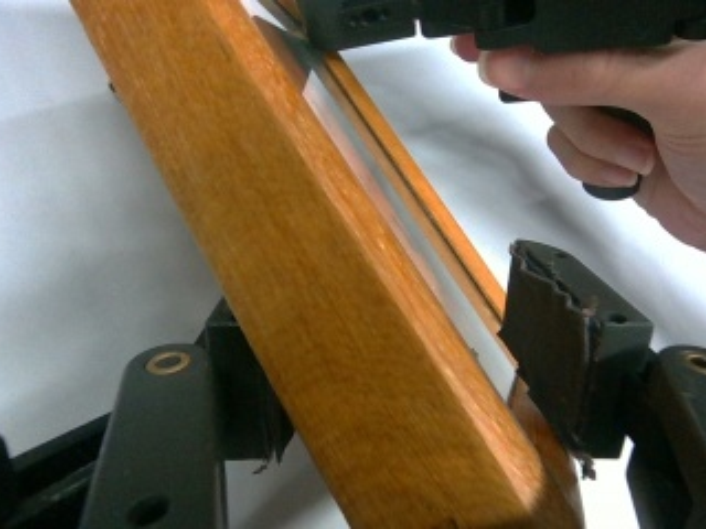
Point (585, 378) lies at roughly 7.4 cm from the camera.
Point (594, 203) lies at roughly 25.5 cm from the camera.
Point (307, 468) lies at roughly 12.4 cm from the camera.
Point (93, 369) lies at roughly 11.6 cm from the camera.
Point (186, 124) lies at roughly 7.6 cm from the camera.
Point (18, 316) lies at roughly 11.4 cm from the camera.
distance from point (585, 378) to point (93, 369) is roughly 10.7 cm
